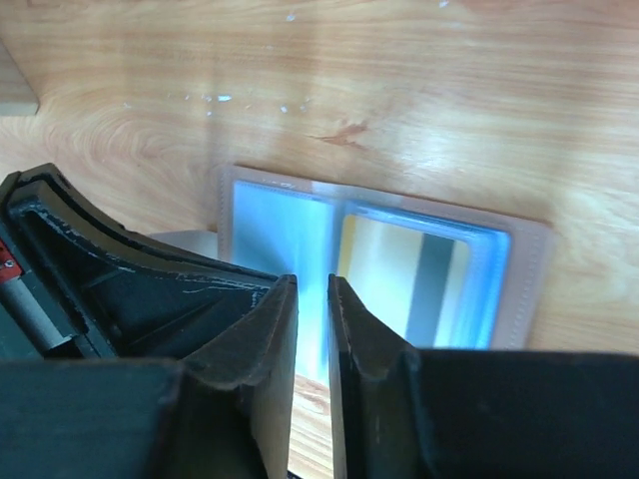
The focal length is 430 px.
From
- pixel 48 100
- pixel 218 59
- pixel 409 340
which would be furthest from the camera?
pixel 48 100

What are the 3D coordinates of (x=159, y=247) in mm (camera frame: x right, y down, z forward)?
(-71, 4, 187)

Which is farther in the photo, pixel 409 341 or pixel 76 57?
pixel 76 57

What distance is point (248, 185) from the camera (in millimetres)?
226

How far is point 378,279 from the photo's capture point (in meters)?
0.198

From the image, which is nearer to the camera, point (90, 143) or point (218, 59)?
point (218, 59)

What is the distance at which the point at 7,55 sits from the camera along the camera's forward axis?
310 millimetres

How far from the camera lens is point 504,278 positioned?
6.75 inches

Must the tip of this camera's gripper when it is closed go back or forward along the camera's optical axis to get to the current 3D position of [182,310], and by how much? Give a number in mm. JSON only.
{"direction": "forward", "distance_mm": 32}

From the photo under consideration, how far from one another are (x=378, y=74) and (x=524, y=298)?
108 millimetres

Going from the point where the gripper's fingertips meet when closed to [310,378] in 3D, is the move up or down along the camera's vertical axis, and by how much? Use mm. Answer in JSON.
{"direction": "down", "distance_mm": 59}

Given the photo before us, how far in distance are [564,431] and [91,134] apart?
1.043ft

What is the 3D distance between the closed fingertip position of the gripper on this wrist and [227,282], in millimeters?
50

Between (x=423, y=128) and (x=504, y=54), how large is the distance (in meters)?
0.038

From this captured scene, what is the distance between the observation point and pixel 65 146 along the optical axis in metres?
0.302

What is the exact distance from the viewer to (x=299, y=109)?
201 mm

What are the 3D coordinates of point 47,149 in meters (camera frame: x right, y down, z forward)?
(-0.205, -0.068, 0.315)

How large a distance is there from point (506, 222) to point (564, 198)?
2.1 centimetres

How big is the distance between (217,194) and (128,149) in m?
0.078

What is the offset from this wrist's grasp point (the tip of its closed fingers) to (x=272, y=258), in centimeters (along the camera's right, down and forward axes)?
(-1.6, -0.7, 7.6)

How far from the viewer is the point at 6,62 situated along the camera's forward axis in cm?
30.6

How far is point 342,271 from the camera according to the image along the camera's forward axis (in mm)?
208

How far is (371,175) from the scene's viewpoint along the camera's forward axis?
19.0 cm

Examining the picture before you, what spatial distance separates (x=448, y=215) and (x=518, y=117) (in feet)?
0.146

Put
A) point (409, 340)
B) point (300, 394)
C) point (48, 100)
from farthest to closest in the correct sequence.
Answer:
point (48, 100) → point (300, 394) → point (409, 340)

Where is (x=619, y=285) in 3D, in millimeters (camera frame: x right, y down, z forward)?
(106, 16, 152)

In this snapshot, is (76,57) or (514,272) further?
(76,57)
